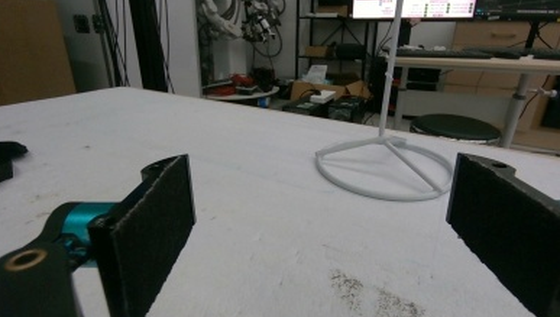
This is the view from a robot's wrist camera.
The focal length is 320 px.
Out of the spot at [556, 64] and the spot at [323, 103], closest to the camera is the spot at [556, 64].
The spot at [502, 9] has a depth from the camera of 1.43m.
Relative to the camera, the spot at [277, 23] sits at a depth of 2.95m.
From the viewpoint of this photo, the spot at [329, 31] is 3.10m away.
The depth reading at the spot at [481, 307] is 0.16m.
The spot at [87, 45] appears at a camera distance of 1.86m.
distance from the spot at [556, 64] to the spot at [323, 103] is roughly 0.98m
